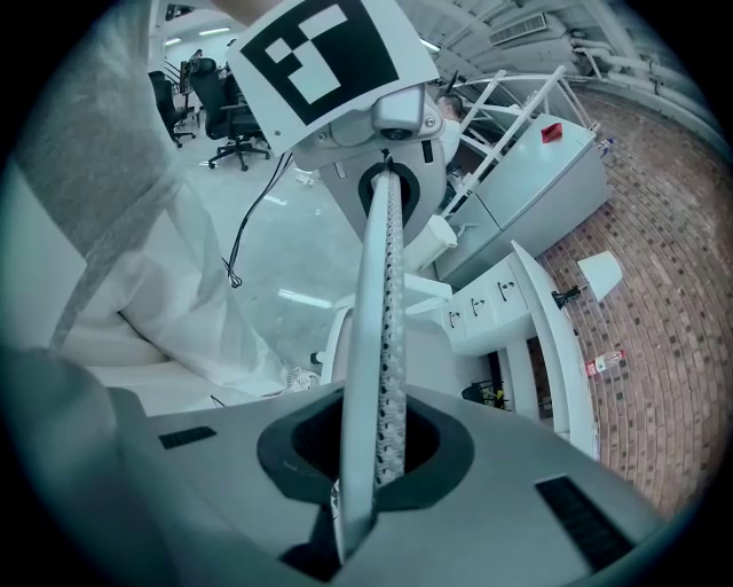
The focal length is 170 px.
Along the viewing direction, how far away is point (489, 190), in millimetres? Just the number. 1015
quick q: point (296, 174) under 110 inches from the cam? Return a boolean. true
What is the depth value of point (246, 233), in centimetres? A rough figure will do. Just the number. 96
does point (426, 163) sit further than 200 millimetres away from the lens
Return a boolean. false
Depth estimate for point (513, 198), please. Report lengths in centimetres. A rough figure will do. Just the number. 82
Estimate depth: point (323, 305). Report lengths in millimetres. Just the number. 947
